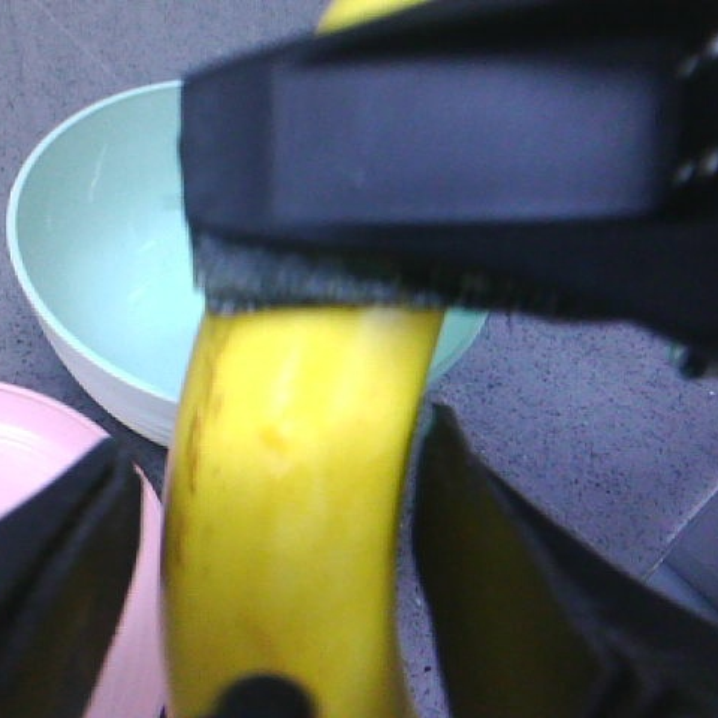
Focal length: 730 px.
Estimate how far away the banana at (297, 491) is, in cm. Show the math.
True size ≈ 5.3 cm
Endpoints: (284, 675), (310, 308)
Size in the image = sqrt((310 - 284)^2 + (675 - 308)^2) = 368 px
Distance = focal length * true size / size in the image = 730 * 5.3 / 368 = 10.5 cm
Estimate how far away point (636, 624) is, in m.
0.073
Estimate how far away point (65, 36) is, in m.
0.548
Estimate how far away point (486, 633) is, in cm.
9.6
